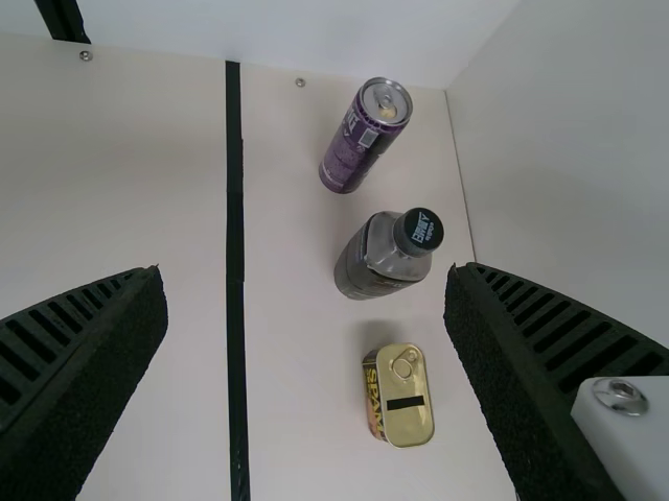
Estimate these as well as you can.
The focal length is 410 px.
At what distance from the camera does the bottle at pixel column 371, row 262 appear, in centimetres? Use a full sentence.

From the lens, the bottle at pixel column 371, row 262 is about 37.2 cm away.

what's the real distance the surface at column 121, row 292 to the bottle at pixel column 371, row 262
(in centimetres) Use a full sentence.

Measured point to point, the surface at column 121, row 292 and the bottle at pixel column 371, row 262 are 29.0 cm apart.

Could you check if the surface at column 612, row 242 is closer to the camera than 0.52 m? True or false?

true

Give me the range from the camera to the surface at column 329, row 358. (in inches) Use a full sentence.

The surface at column 329, row 358 lies at roughly 17.8 in from the camera.

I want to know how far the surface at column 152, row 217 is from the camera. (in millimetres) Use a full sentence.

From the viewpoint of this photo, the surface at column 152, row 217 is 443 mm away.

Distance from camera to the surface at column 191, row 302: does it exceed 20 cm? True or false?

true

